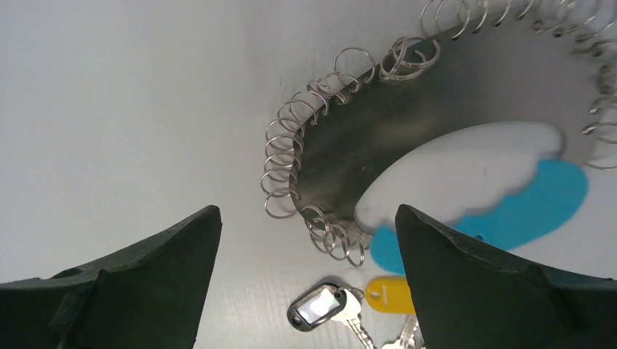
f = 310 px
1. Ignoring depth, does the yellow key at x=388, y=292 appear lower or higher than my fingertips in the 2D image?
In the 2D image, the yellow key at x=388, y=292 appears lower than the fingertips.
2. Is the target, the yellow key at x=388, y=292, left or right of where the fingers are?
The answer is right.
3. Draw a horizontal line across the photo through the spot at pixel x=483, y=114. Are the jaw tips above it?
No.
